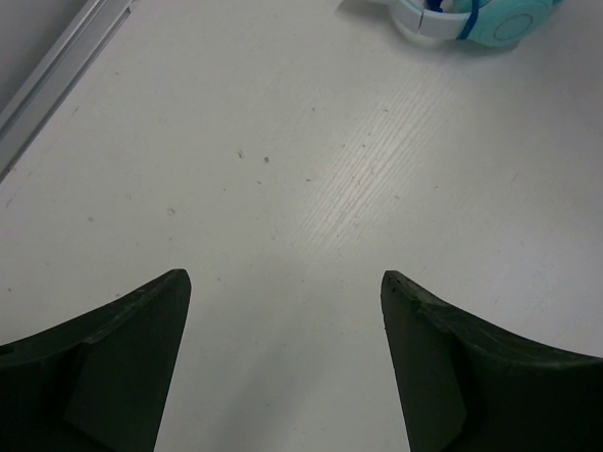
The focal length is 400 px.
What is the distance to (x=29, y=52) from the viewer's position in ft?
1.388

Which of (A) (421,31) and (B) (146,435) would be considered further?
(A) (421,31)

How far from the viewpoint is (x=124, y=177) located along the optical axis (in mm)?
400

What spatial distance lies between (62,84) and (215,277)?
0.858 ft

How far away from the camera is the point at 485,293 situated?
393 mm

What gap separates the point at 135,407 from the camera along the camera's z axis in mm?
102

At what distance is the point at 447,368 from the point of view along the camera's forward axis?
0.083 meters

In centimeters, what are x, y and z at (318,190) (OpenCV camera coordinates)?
(1.7, -3.5, 40.0)

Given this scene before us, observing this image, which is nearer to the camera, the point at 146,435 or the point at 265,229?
the point at 146,435

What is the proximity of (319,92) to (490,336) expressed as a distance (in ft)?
1.190

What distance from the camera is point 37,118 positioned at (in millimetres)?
415

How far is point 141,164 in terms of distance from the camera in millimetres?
401

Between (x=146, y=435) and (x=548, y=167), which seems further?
(x=548, y=167)

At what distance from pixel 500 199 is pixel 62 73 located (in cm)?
47.3

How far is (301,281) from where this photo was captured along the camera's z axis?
1.288ft

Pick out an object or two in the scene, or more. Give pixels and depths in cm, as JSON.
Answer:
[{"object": "metal rail", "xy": [41, 87], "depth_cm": 42.2}]

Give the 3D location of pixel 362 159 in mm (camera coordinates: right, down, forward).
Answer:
(61, -66, 403)

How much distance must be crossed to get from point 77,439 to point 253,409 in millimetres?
335
